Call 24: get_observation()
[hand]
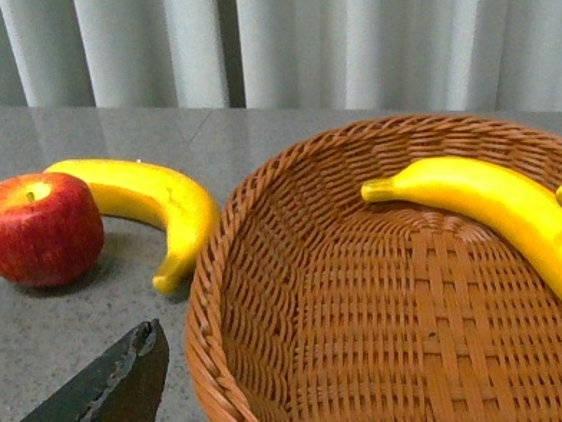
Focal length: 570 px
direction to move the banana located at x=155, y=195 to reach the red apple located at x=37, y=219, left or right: left
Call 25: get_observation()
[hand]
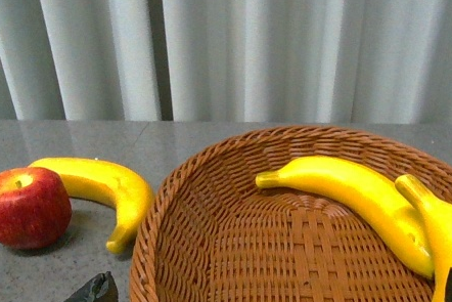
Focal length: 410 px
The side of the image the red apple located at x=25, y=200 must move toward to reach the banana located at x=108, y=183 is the right.
